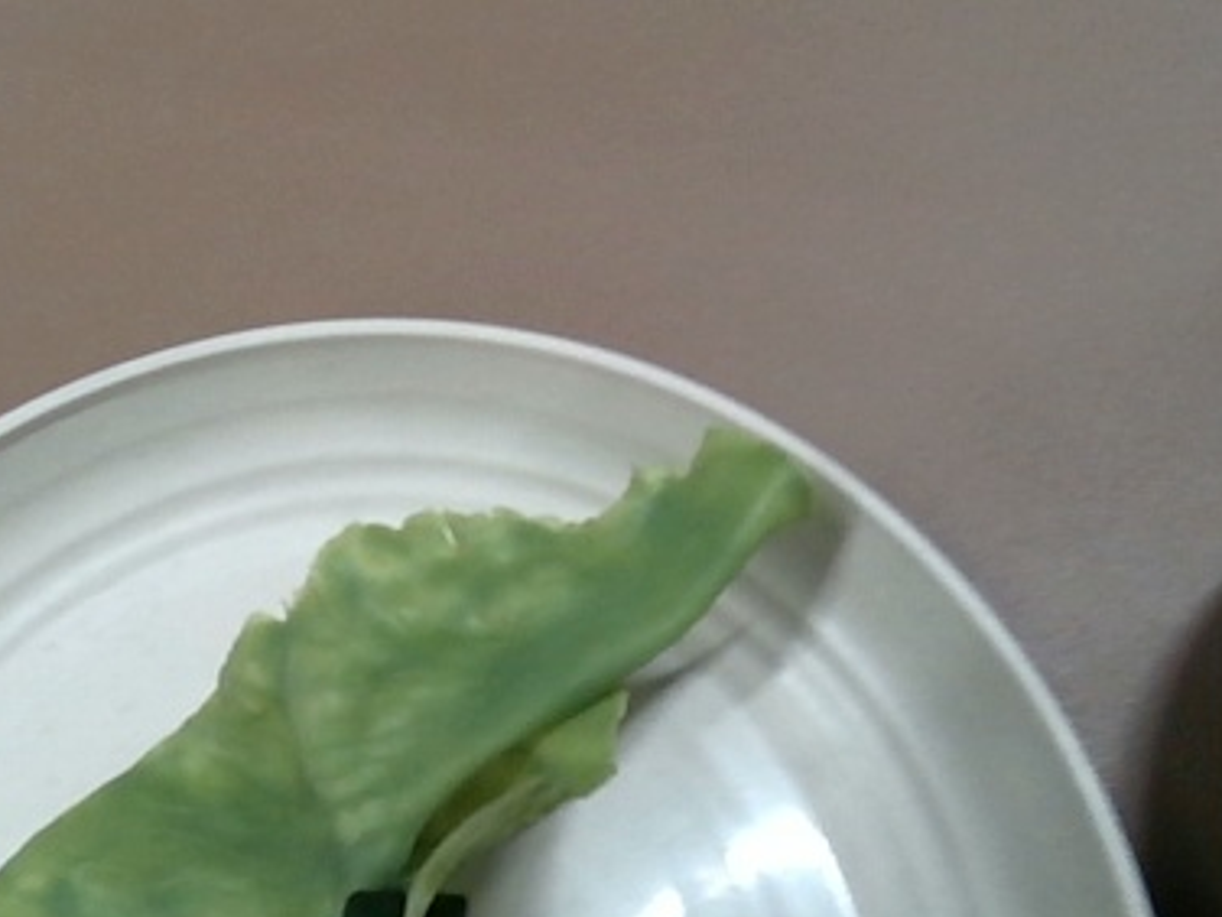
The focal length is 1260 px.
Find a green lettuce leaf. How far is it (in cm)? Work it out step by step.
Position in the image: (385, 730)
Edges: (224, 667), (441, 886)
Size in the image = sqrt((441 - 224)^2 + (886 - 667)^2) = 308 px
Real size ≈ 4.3 cm
Distance = focal length * real size / size in the image = 1260 * 4.3 / 308 = 17.6 cm
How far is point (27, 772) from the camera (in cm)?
18.5
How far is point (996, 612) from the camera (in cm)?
20.4
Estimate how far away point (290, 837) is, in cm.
16.8
